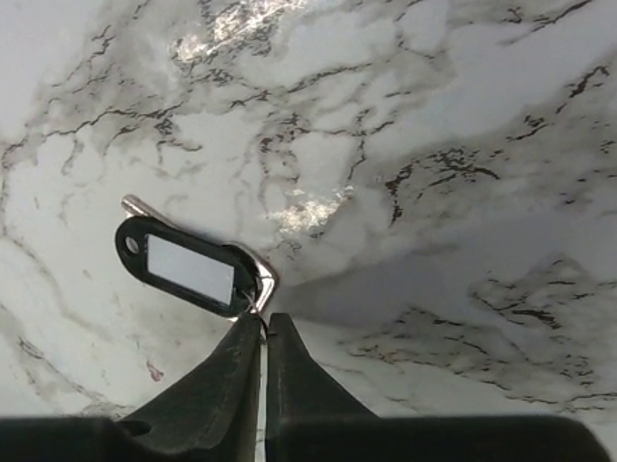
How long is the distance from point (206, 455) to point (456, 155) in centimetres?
8.1

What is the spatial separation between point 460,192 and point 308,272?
4.6cm

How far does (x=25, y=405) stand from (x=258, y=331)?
173 millimetres

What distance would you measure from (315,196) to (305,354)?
42mm

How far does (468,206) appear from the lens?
0.398ft

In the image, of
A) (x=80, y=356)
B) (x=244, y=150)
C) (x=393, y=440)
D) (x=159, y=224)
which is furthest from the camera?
(x=80, y=356)

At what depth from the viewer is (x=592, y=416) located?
132 mm

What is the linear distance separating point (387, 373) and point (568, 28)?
0.311 feet

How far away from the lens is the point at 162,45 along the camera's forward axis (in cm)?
13.4

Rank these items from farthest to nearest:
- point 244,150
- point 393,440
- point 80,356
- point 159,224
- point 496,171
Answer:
point 80,356 > point 159,224 > point 244,150 > point 496,171 > point 393,440

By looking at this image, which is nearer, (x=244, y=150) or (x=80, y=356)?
(x=244, y=150)

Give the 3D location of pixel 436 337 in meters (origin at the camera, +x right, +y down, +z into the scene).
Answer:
(0.033, 0.027, 0.140)

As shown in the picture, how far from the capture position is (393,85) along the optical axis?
11.6 centimetres

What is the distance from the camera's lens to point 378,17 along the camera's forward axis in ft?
0.37

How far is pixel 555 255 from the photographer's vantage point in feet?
0.39

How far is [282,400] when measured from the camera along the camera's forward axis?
0.09m

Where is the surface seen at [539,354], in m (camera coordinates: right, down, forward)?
(0.055, 0.029, 0.130)

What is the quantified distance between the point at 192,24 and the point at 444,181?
6.8 cm

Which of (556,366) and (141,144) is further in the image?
(141,144)

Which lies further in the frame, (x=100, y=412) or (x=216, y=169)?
(x=100, y=412)

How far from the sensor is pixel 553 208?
11.4cm

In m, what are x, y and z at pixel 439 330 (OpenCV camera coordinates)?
(0.033, 0.025, 0.138)

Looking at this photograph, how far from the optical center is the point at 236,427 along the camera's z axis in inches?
3.63
